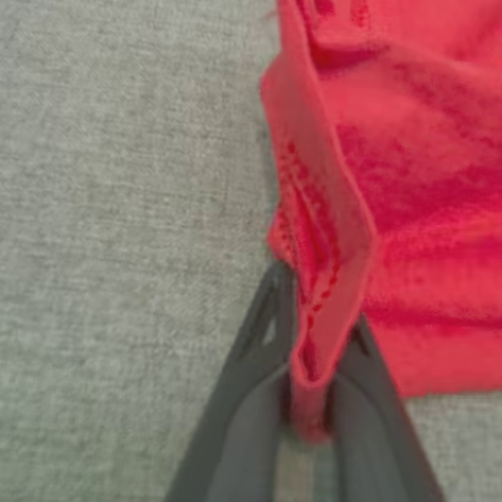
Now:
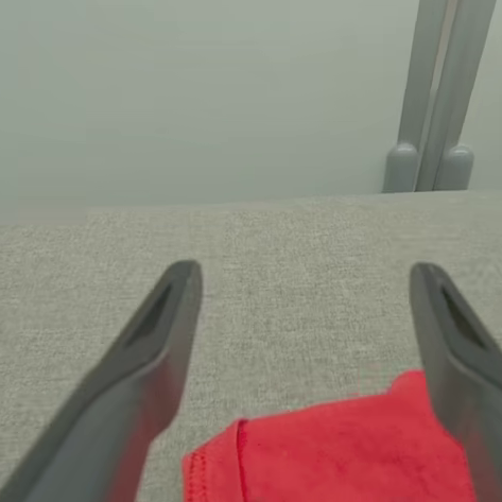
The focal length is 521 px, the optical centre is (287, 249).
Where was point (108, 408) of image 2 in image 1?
on the gripper
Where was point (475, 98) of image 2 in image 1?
out of view
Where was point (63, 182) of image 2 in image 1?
out of view
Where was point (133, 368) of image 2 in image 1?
on the gripper
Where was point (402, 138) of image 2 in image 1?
out of view
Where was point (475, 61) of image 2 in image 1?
out of view
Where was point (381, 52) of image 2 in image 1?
out of view
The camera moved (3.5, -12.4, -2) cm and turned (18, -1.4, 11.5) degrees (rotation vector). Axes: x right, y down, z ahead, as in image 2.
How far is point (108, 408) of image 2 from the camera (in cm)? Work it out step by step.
In image 1: it moves with the camera, so can't triangulate
Estimated depth ≈ 7.2 cm
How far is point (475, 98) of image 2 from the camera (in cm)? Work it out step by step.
In image 1: out of view, so can't triangulate
Estimated depth ≈ 60.5 cm
